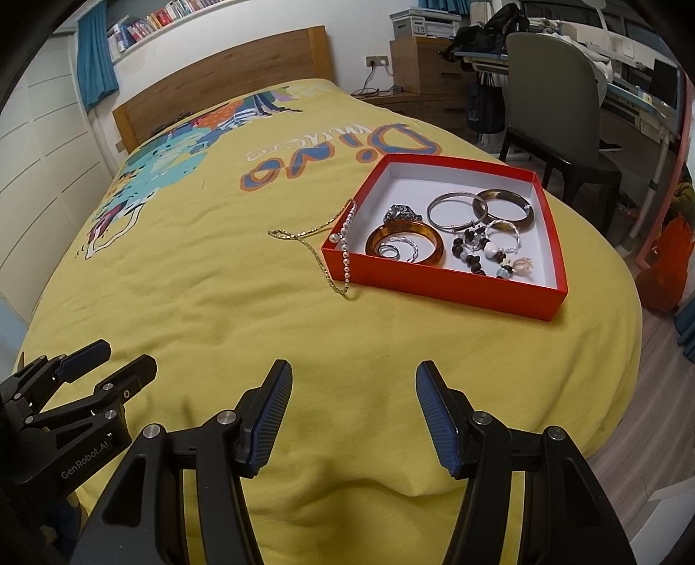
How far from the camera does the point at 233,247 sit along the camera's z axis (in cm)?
29.1

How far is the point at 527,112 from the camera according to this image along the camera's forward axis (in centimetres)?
63.4

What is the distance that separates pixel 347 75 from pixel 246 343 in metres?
1.98

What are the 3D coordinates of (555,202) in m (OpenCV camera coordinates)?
(0.285, -0.133, 0.283)

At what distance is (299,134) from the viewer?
1.893 feet

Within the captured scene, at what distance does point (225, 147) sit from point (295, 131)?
227 mm

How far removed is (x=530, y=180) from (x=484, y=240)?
0.14m

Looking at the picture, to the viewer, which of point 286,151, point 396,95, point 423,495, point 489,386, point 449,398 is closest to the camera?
point 449,398

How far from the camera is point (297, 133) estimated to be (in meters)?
0.59

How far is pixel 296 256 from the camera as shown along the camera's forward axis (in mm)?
265

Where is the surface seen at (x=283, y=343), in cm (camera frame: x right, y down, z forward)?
(-5.4, 3.6, 19.9)

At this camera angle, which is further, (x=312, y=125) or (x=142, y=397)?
(x=312, y=125)

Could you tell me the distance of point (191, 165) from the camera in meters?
0.60

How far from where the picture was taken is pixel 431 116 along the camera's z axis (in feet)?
4.62

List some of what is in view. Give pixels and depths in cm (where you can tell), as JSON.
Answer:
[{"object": "red box", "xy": [448, 285], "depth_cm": 19.0}, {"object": "yellow bedspread", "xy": [216, 304], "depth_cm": 23.8}, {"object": "pearl strand", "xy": [343, 244]}]

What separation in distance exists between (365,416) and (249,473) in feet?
0.35

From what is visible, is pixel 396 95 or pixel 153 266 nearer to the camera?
pixel 153 266

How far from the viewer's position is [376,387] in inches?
6.60
